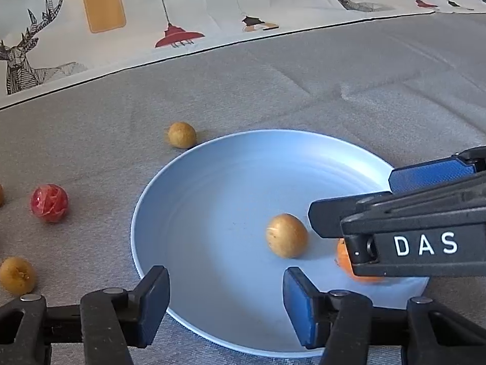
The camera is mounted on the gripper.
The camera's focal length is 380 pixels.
farther from camera (the light blue bowl at (200, 217) vs the small tan round fruit at (288, 238)): the light blue bowl
true width of the small tan round fruit at (288, 238): 1.1 inches
